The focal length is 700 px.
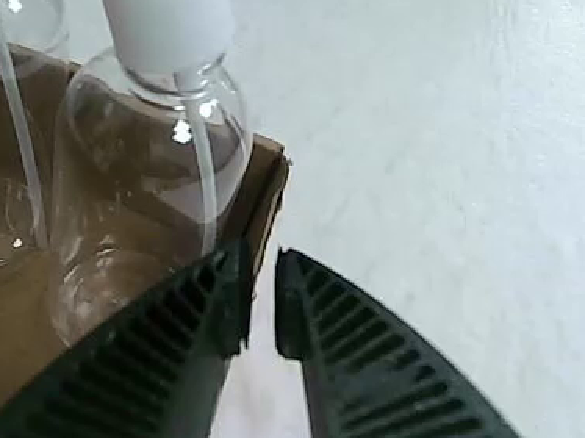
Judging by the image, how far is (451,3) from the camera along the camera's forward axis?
0.36 meters

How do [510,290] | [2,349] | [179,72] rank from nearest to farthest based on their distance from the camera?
[179,72] < [2,349] < [510,290]

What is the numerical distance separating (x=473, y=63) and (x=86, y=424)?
28.9cm

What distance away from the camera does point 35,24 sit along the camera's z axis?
0.15 meters

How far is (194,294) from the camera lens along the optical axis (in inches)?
4.89

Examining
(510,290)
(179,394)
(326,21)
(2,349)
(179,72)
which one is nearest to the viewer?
(179,394)

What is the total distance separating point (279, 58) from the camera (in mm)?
300

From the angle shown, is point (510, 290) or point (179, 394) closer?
point (179, 394)

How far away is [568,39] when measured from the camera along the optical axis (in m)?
0.37

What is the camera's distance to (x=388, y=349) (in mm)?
106

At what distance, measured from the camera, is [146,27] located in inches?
4.62

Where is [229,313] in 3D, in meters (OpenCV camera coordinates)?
(-0.011, 0.017, 0.129)

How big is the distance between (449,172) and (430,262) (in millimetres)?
48

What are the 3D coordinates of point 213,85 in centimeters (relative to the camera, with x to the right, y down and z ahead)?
(-1.5, -2.6, 13.5)

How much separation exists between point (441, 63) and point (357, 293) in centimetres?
23.3

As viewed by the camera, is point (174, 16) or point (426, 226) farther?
point (426, 226)

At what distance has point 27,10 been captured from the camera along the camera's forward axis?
148 millimetres

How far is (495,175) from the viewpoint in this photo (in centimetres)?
29.4

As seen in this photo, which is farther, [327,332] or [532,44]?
[532,44]

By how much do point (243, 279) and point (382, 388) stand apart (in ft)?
0.16

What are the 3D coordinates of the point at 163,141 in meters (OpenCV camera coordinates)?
(-0.026, -0.015, 0.139)

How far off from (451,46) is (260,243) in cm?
19.9

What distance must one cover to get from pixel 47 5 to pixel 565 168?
0.23 metres
